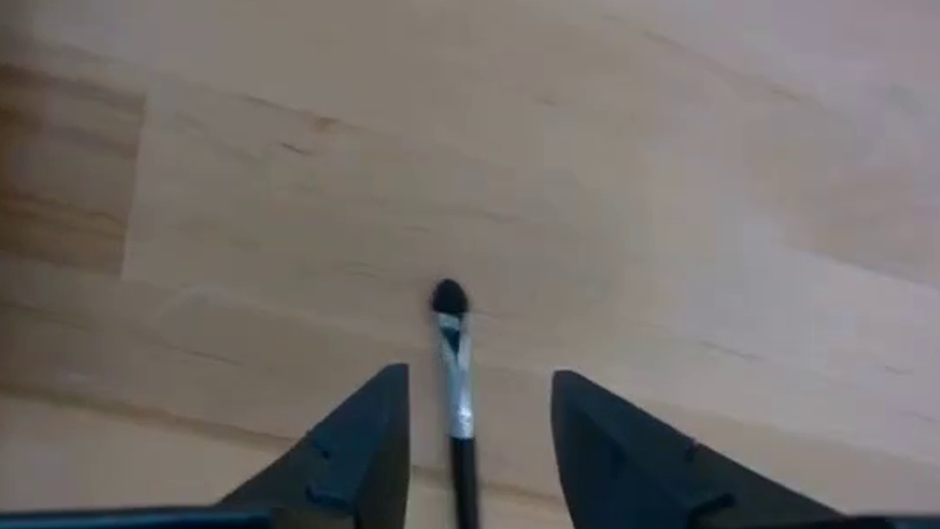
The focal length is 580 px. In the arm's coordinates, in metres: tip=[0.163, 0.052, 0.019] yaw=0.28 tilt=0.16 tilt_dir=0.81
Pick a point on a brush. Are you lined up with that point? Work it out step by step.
Brush: at (449, 299)
Where the gripper would land: (466, 350)
Error right in the picture ~ -0.004 m
Error up in the picture ~ 0.013 m
Picture right, in the arm's axes = (cos(yaw), sin(yaw)) = (cos(0.28), sin(0.28)) = (0.961, 0.276)
Picture up, in the arm's axes = (-sin(yaw), cos(yaw)) = (-0.276, 0.961)
Move = error right * picture right + error up * picture up = -0.004 * (0.961, 0.276) + 0.013 * (-0.276, 0.961) = (-0.007, 0.011) m
Goal = tip + move = (0.163, 0.052) + (-0.007, 0.011) = (0.156, 0.063) m
Distance to move = sqrt((-0.007)**2 + 0.011**2) = 0.013 m
Lined up (within 0.02 m)? 0.013 < 0.02, so yes
